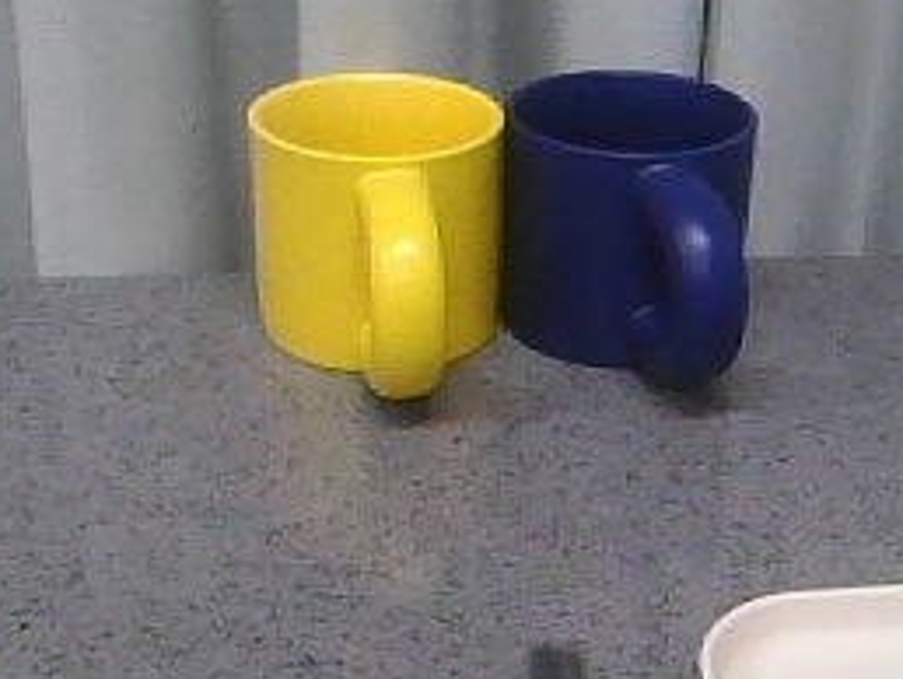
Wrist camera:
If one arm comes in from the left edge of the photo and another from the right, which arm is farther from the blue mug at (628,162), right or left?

Left.

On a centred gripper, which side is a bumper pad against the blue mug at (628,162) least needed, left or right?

Left.

